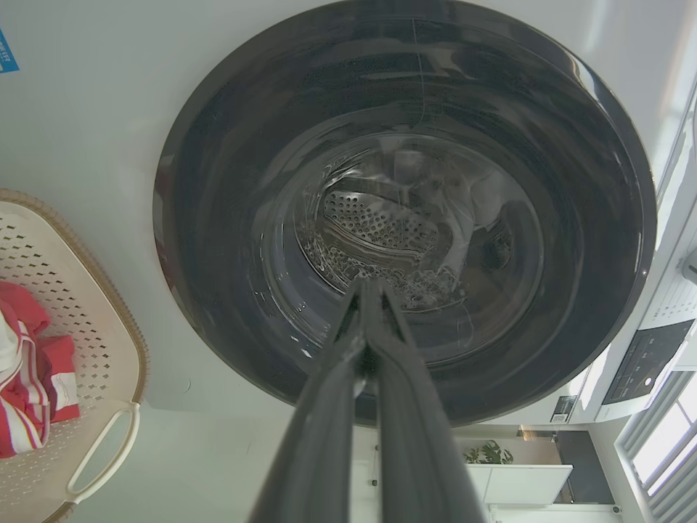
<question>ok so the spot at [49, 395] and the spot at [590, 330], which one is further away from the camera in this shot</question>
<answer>The spot at [49, 395].</answer>
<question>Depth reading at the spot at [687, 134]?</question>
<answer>28.2 cm.</answer>
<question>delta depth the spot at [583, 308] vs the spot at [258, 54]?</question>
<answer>6.0 cm.</answer>
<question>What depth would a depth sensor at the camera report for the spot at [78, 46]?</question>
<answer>29.7 cm.</answer>
